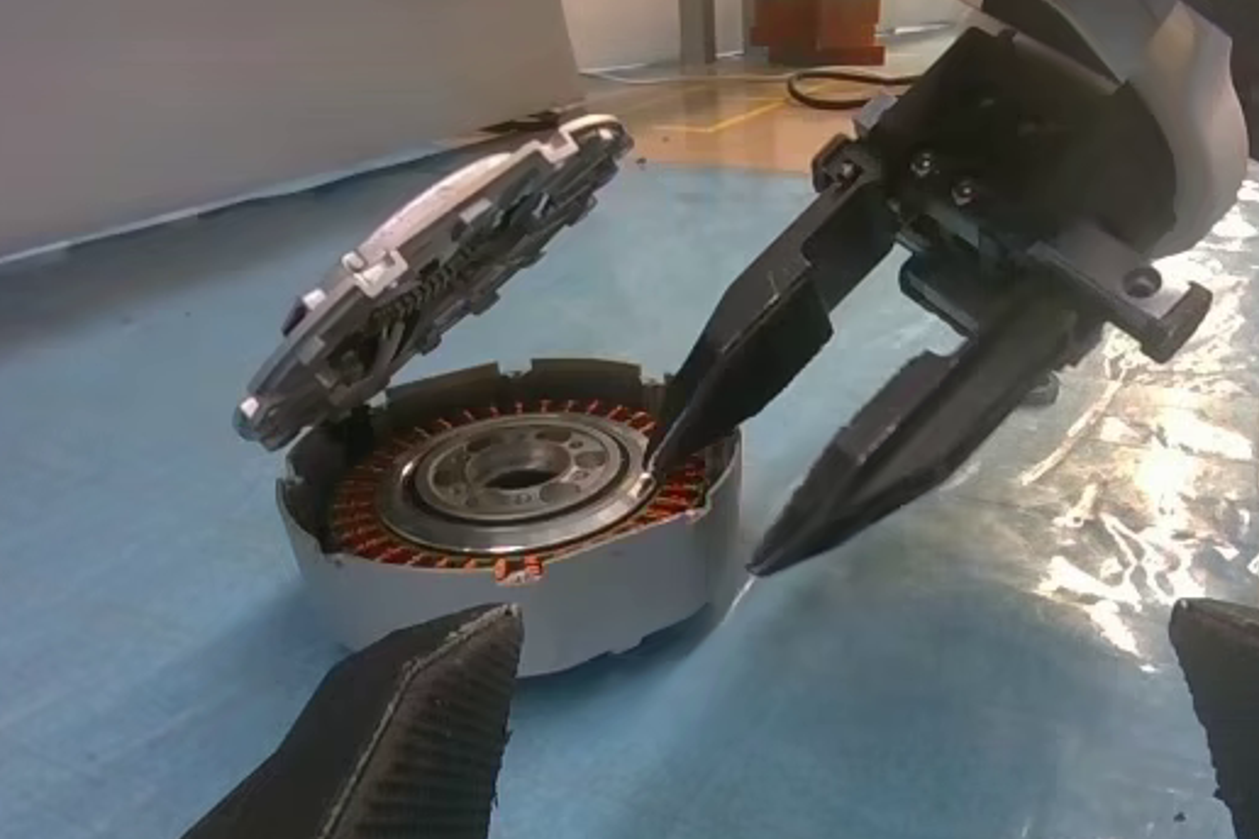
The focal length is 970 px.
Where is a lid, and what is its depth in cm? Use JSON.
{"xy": [437, 262], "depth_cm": 17.2}
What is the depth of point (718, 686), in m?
0.19
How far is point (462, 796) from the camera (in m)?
0.09
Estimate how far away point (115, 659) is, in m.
0.21
